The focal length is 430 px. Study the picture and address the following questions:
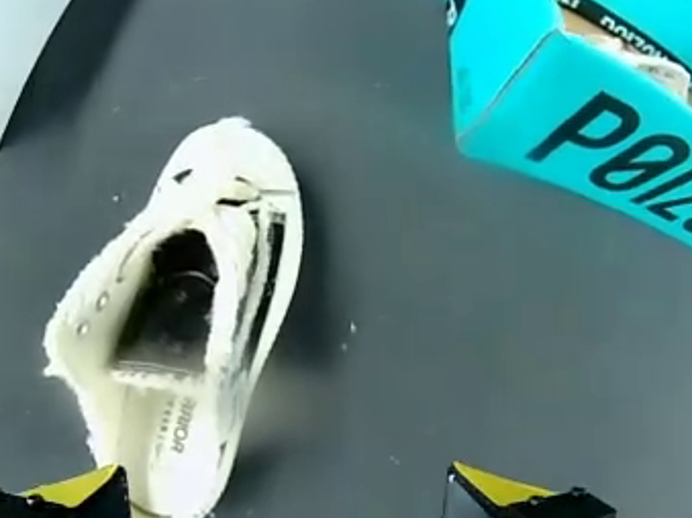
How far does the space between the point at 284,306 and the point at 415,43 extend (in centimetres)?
26.8

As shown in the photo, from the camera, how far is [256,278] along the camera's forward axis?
0.23 meters

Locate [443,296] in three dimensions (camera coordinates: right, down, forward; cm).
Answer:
(7.0, 2.6, 30.2)

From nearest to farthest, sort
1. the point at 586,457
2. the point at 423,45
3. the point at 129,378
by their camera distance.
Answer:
the point at 129,378, the point at 586,457, the point at 423,45

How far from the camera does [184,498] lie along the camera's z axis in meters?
0.21

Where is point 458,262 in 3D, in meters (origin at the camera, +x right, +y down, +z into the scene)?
(0.083, 0.001, 0.310)

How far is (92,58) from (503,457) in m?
0.47

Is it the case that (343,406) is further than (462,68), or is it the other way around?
(462,68)

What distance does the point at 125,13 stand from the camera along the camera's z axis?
32.4cm

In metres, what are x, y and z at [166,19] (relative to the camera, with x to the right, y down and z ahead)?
(-0.153, -0.227, 0.327)

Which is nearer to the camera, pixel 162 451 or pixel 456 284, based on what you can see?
pixel 162 451

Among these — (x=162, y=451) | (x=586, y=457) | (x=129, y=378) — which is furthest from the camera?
(x=586, y=457)

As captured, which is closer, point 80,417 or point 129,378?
point 129,378

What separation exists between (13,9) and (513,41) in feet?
1.26

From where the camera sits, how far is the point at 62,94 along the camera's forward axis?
0.966ft

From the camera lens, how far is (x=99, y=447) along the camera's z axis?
7.54 inches

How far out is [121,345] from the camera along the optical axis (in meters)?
0.20

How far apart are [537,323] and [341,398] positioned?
0.16 meters

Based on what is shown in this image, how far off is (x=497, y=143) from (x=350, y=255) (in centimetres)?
14.4

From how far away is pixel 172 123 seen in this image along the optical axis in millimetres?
302

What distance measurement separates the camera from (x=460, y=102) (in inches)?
12.87

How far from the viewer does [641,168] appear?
0.28 meters

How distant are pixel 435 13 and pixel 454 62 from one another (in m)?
0.08
